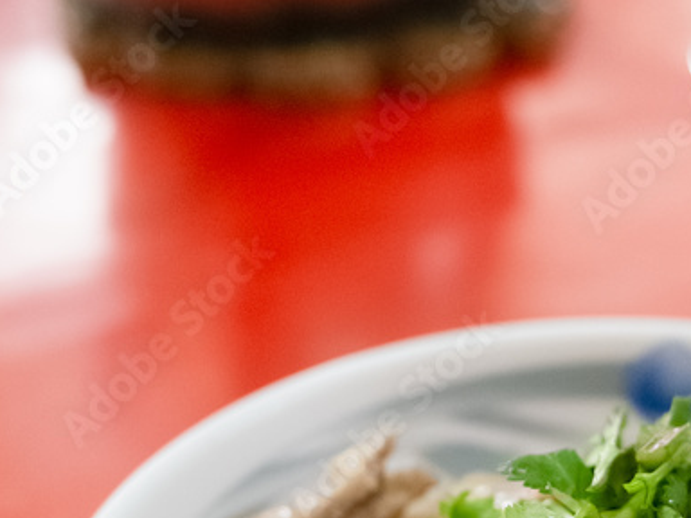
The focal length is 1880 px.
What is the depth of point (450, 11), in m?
0.614
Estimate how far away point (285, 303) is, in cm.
45.4
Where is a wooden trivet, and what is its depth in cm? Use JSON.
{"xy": [326, 40], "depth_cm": 58.9}
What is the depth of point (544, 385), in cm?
33.9
